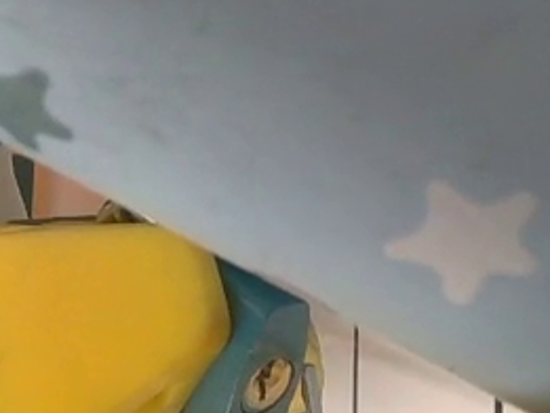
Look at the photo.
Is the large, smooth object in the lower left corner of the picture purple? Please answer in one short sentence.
No, it is yellow.
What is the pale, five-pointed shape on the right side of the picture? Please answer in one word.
Star
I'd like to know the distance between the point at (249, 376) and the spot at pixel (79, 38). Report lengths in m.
0.062
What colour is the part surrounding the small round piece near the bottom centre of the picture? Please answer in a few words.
Teal blue
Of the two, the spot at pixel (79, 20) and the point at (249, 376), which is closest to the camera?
spot at pixel (79, 20)
